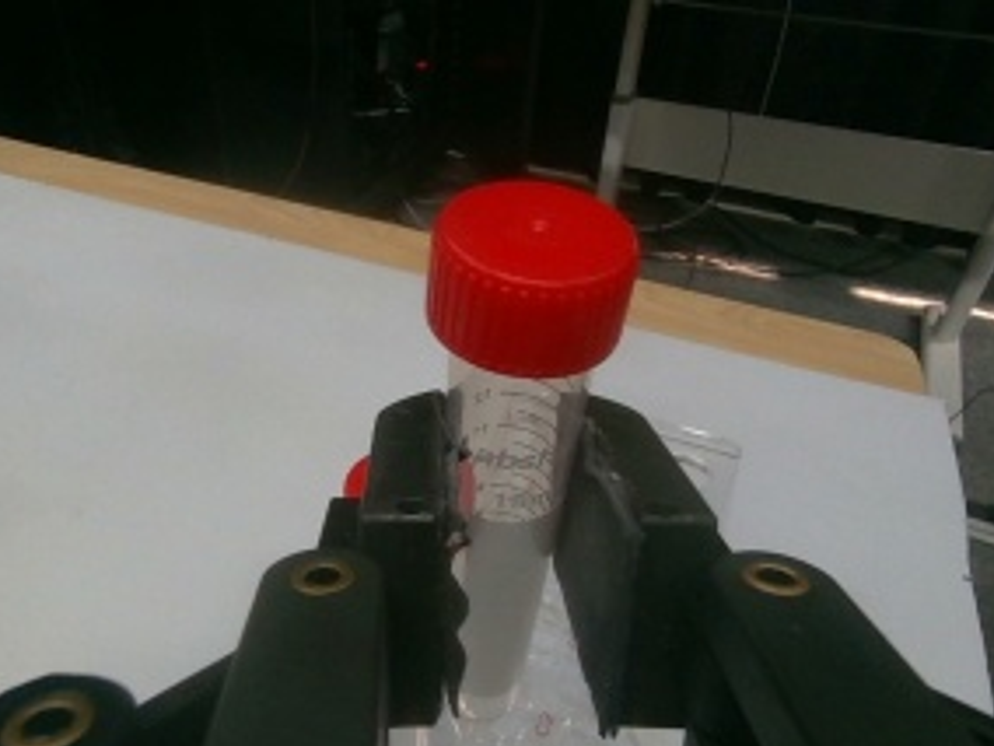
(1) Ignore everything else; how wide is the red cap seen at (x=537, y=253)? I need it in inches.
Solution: About 0.7 inches across.
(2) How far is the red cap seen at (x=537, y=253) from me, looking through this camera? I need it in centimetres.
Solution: Roughly 6.2 centimetres from the viewpoint.
